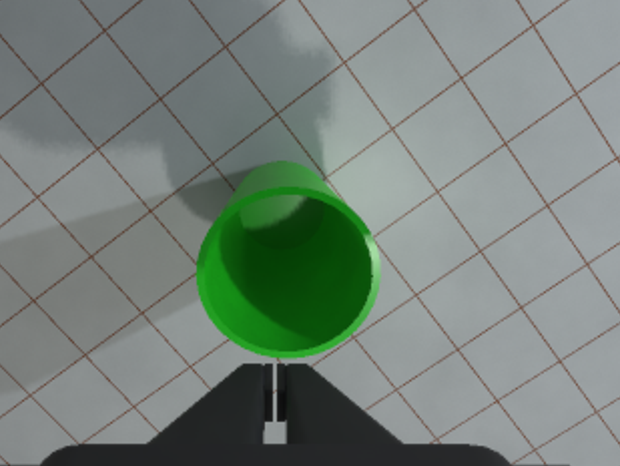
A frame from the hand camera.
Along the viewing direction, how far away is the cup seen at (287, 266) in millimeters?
around 313 millimetres
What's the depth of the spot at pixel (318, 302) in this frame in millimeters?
around 278 millimetres
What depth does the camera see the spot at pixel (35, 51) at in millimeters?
around 292 millimetres
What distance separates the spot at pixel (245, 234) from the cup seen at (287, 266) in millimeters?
around 27 millimetres
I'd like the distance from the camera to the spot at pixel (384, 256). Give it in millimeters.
around 337 millimetres
